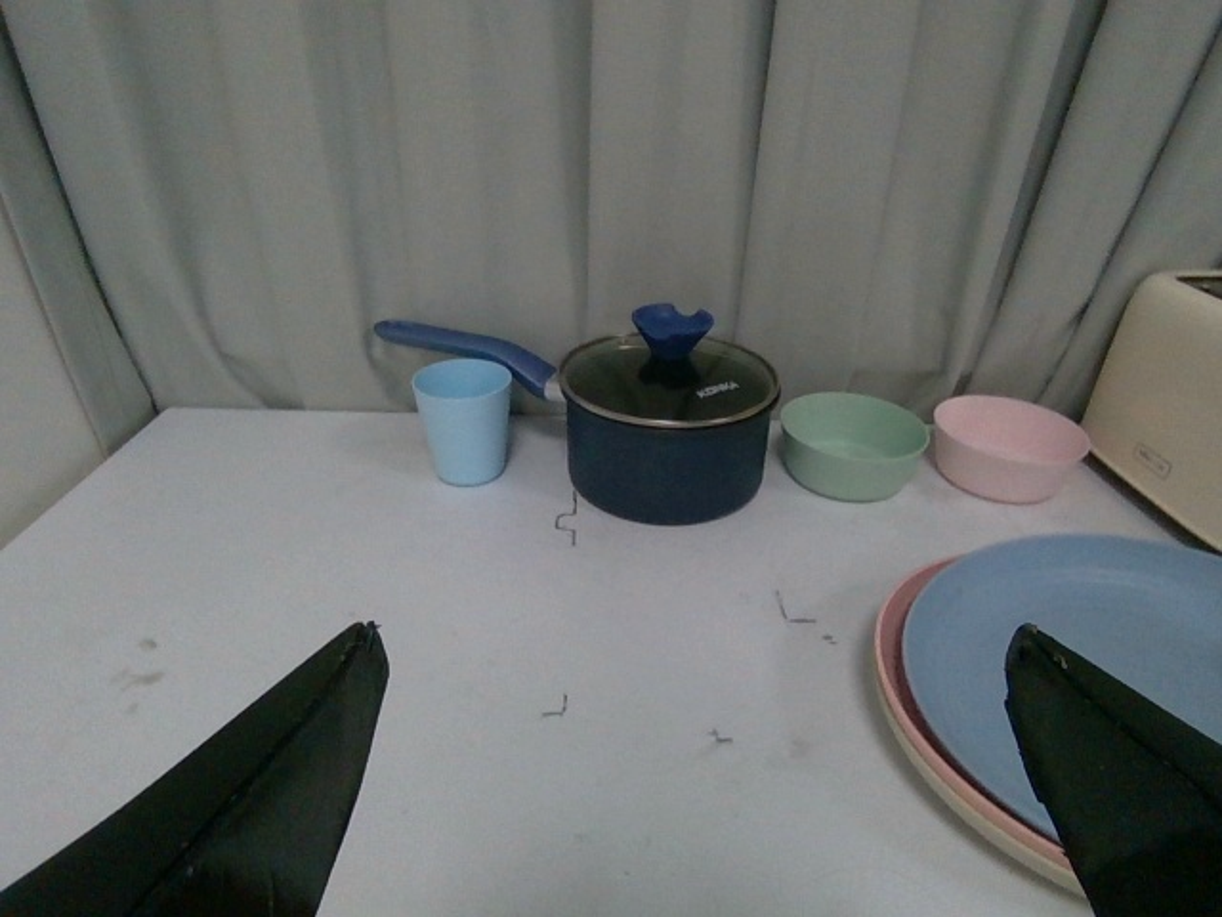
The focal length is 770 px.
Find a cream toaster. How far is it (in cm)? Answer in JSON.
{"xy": [1152, 419], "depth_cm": 59.3}
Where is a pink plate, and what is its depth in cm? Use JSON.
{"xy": [940, 772], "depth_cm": 35.4}
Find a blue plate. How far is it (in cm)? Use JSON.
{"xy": [1131, 602], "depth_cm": 47.2}
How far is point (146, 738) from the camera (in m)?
0.400
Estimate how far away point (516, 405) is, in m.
0.716
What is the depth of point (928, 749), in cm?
36.0
